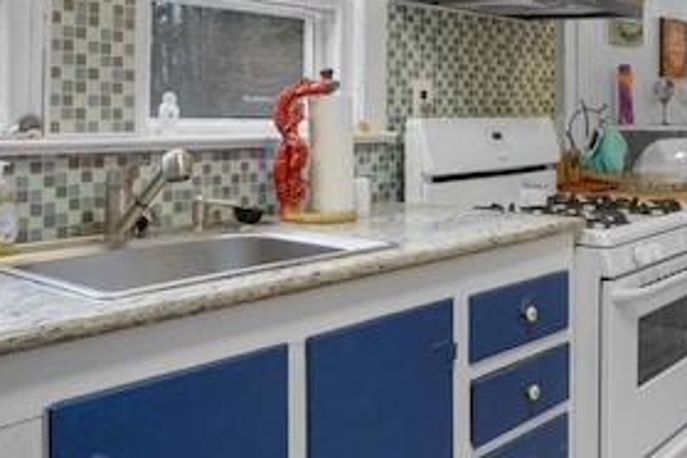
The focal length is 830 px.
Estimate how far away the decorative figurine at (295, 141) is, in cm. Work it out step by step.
Endpoints: (325, 68), (280, 216)
Physical span ≈ 40.7 cm
Span in pixels = √((325 - 280)² + (216 - 68)²) = 155 px
Depth = focal length × physical span / span in pixels = 830 × 40.7 / 155 = 217.9 cm
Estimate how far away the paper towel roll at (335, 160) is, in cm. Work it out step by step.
Endpoints: (335, 91), (336, 215)
Physical span ≈ 32.9 cm
Span in pixels = √((336 - 335)² + (215 - 91)²) = 124 px
Depth = focal length × physical span / span in pixels = 830 × 32.9 / 124 = 220.2 cm
